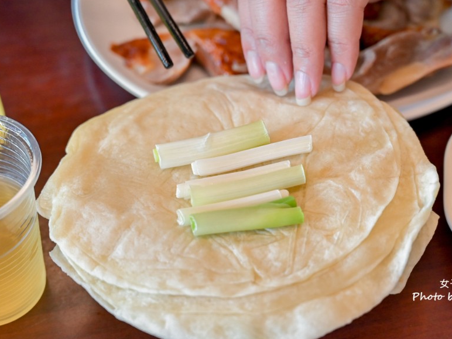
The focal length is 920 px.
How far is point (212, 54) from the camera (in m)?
0.588
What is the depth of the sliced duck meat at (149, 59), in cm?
59.7
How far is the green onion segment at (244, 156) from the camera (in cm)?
47.3
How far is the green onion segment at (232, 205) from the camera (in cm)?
44.7
